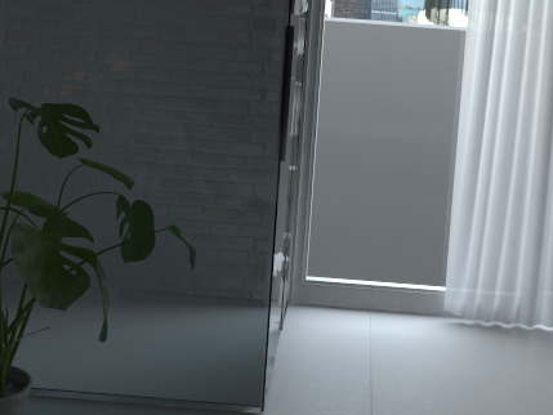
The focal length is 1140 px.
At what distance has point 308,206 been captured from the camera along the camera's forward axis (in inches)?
194

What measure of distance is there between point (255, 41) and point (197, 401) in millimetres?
1199

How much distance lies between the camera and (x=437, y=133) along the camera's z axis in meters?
4.86

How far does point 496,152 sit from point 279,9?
1572mm

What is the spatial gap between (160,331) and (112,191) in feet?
1.60

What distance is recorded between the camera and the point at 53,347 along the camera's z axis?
385 centimetres

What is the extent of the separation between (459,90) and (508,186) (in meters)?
0.45

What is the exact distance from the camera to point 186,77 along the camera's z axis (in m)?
3.63

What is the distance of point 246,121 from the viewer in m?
3.64

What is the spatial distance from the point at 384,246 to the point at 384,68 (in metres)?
0.78

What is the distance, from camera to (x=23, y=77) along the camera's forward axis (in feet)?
12.0

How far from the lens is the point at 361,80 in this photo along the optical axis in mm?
4835

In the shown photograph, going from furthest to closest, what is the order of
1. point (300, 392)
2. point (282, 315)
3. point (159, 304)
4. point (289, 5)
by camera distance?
point (282, 315) → point (300, 392) → point (159, 304) → point (289, 5)

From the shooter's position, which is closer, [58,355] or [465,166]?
[58,355]

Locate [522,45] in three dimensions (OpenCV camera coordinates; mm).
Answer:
(1009, -660, 4590)

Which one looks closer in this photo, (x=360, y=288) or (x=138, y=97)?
(x=138, y=97)

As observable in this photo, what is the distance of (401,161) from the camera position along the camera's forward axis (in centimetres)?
490

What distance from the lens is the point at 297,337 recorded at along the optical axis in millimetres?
4596

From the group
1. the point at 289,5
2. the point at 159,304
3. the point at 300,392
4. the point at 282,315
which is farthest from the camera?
the point at 282,315

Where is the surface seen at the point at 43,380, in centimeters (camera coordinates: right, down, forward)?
(-76, 56, 388)

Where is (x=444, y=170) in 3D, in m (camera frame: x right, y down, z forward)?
(0.72, -0.16, 4.89)

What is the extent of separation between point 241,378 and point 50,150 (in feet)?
3.34

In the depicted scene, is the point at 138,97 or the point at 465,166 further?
the point at 465,166
